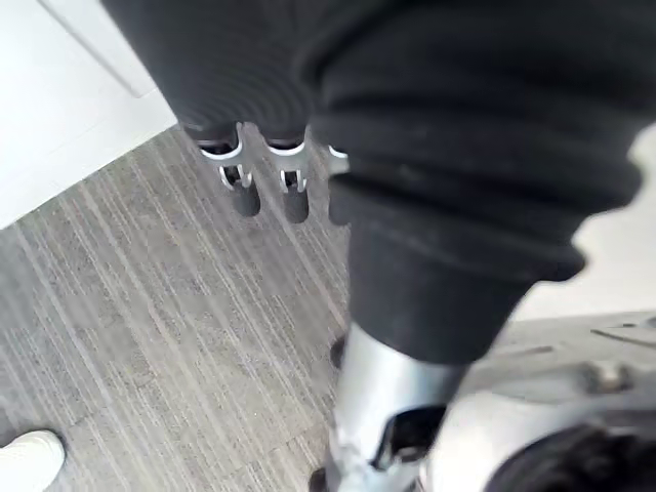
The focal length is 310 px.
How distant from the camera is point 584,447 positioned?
3.90 inches

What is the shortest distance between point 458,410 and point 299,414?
54.2 centimetres

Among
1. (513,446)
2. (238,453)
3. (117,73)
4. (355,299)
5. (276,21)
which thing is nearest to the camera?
(276,21)

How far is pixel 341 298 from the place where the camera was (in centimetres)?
60.9

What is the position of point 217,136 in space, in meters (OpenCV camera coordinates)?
(-0.045, -0.043, 0.116)

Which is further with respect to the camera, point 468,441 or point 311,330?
point 311,330

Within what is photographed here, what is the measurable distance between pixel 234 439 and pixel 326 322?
0.932 feet

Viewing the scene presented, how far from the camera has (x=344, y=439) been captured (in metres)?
0.080

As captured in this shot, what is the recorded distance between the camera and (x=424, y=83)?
6.2 centimetres

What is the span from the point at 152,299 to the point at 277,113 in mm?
642

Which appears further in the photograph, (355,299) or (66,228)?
(66,228)

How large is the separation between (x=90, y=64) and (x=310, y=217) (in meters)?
0.394

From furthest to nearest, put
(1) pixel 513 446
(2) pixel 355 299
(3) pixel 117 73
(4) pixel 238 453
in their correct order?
(4) pixel 238 453 > (3) pixel 117 73 > (1) pixel 513 446 > (2) pixel 355 299

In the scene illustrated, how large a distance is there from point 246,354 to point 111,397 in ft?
0.892

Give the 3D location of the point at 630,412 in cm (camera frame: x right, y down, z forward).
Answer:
(9.9, 5.5, 10.3)

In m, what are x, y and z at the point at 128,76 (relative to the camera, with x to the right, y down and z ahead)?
(-0.319, -0.267, 0.473)

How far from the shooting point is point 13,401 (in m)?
0.587

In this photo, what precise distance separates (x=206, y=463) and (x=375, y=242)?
713 mm

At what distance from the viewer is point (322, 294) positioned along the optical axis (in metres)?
0.609

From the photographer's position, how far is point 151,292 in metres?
0.606

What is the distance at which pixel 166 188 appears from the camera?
24.32 inches

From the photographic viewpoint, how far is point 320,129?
2.51 inches

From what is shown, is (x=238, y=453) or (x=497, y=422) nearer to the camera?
(x=497, y=422)
